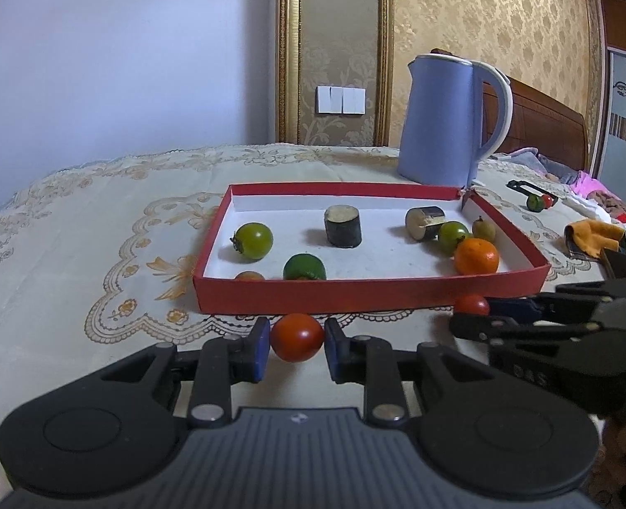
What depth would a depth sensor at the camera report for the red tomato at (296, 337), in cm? The camera is separated from the red tomato at (296, 337) by 13.3 centimeters.
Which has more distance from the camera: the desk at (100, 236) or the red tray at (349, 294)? Of the red tray at (349, 294) and the desk at (100, 236), the camera is farther from the desk.
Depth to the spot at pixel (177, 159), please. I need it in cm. Relative to the camera, the spot at pixel (177, 159) sits at a depth of 56.9 centimeters.
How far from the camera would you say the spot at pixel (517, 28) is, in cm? The photo places the spot at pixel (517, 28) at a depth of 100.9 centimeters.
